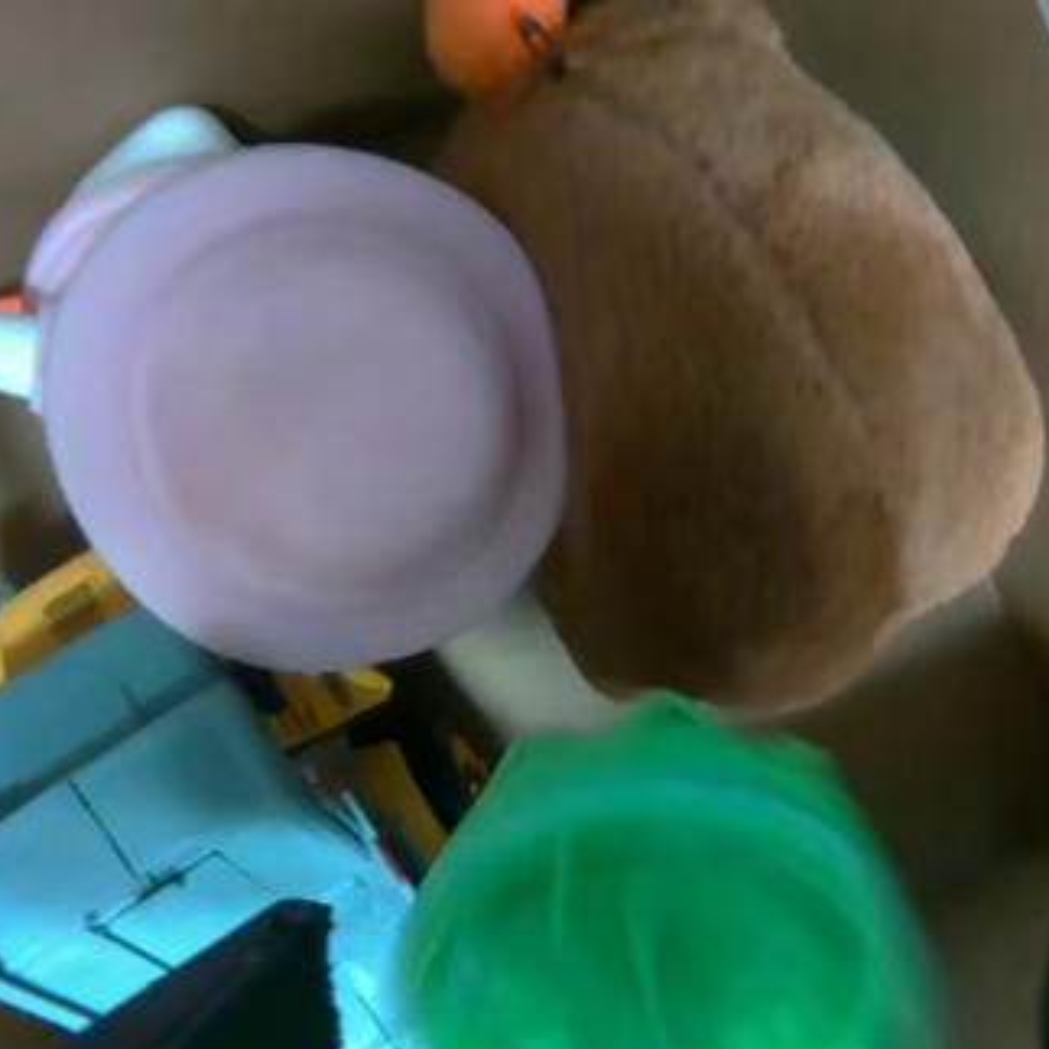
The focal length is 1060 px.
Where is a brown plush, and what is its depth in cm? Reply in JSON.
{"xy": [800, 391], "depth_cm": 13.2}
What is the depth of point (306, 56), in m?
0.17
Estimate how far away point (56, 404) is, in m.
0.12
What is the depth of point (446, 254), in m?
0.13
